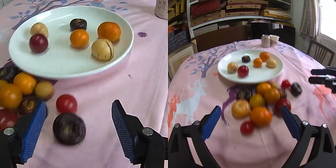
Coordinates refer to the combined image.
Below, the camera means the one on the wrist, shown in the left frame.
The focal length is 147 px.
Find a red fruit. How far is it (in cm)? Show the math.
Location: (66, 104)
Edges: (56, 103), (77, 104)
Apparent span = sqrt((77 - 56)^2 + (104 - 103)^2) = 21 px
Real span: about 2.8 cm
Distance = focal length * real span / apparent span = 147 * 2.8 / 21 = 19.6 cm
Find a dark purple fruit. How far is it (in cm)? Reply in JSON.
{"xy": [69, 128], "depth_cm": 16.2}
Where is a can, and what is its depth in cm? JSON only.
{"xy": [165, 3], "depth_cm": 34.9}
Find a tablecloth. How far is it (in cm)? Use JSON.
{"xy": [162, 70], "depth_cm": 23.7}
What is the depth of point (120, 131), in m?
0.094
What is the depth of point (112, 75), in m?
0.242
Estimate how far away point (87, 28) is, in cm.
34.2
